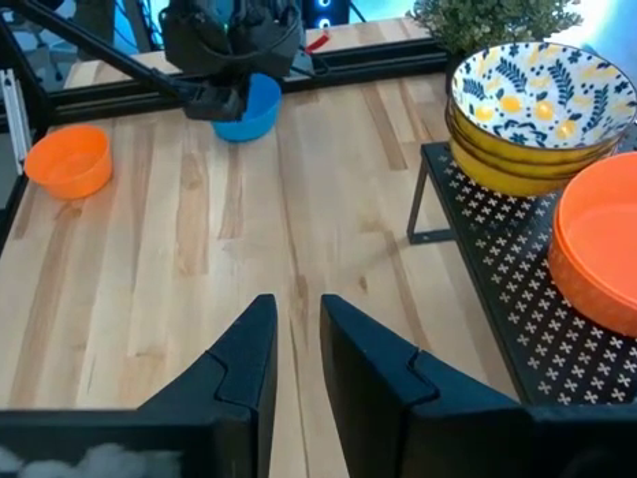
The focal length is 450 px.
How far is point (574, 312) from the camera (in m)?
0.298
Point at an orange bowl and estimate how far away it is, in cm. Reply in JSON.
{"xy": [69, 163], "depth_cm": 64.5}
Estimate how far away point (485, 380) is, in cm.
40.9
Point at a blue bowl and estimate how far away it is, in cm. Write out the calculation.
Location: (260, 100)
Opposite edges: (228, 141), (277, 84)
Span in pixels = √((277 − 228)² + (141 − 84)²) = 75 px
Actual span ≈ 11.0 cm
Distance = focal length × actual span ÷ span in pixels = 450 × 11.0 ÷ 75 = 66.0 cm
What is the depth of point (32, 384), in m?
0.455
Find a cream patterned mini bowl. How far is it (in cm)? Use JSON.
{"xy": [546, 100], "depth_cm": 35.4}
